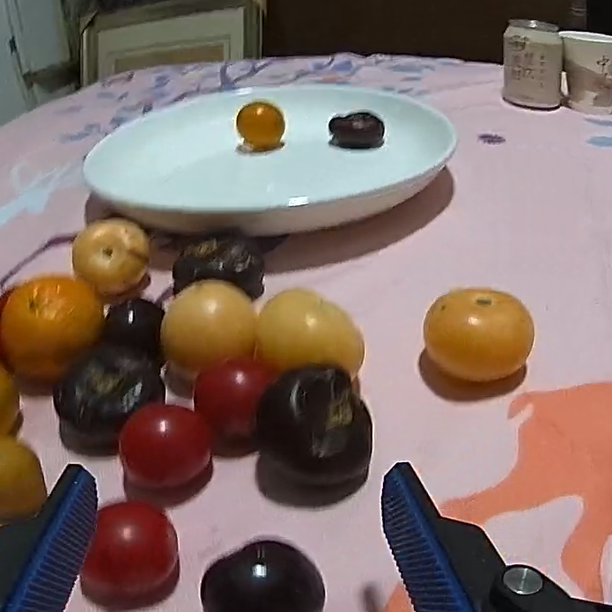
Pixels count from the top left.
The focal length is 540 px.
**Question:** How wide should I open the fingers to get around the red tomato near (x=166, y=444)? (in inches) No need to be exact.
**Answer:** 1 inch

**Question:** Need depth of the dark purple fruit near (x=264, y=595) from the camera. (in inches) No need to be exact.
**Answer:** 5 inches

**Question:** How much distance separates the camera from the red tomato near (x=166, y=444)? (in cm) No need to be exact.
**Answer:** 17 centimetres

